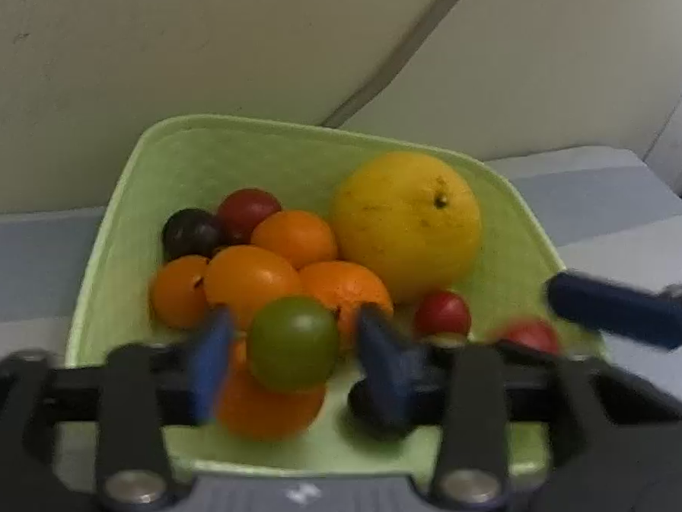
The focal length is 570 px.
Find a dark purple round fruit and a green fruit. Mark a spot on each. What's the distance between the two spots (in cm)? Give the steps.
Dark purple round fruit: at (194, 231), depth ≈ 22.7 cm
Green fruit: at (295, 334), depth ≈ 14.8 cm
Offset in the image plane ≈ 4.7 cm
Depth offset = 22.7 - 14.8 = 7.9 cm
Total distance = √(offset in the image plane² + depth offset²) = √(4.7² + 7.9²) = 9.2 cm
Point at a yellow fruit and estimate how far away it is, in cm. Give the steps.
Location: (405, 216)
Edge pixels: (356, 171), (461, 277)
Span in pixels = √((461 - 356)² + (277 - 171)²) = 149 px
True span ≈ 6.2 cm
Distance from the camera = focal length × true span / span in pixels = 570 × 6.2 / 149 = 23.7 cm
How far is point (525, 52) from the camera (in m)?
0.328
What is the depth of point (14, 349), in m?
0.189
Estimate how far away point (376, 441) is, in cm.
18.9
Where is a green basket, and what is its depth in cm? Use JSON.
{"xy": [185, 161], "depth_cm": 24.7}
